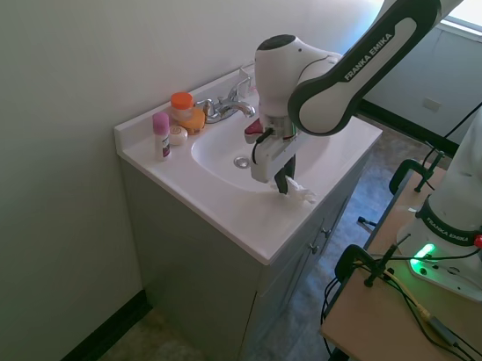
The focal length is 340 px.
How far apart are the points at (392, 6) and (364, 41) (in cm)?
5.4
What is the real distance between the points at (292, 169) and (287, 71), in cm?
25.9
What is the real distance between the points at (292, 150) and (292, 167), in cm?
5.6
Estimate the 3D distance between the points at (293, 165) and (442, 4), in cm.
42.7
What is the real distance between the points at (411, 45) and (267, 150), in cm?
29.9
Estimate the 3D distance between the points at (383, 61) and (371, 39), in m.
0.036
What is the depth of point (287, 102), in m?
0.631
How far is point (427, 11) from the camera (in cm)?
44.0
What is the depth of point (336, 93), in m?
0.508
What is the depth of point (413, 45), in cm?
46.5
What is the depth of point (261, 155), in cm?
65.3
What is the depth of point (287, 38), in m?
0.593
